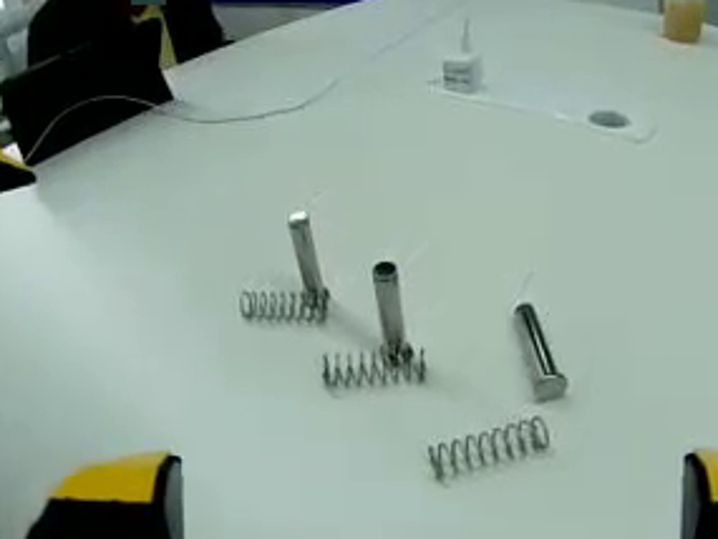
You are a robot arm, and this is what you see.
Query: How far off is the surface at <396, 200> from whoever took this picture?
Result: 39.4 centimeters from the camera.
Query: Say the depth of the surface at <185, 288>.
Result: I'd estimate 34.3 centimeters.
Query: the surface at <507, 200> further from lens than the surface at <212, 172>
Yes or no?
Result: no
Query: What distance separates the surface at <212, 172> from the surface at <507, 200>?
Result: Straight line: 26.6 centimeters.
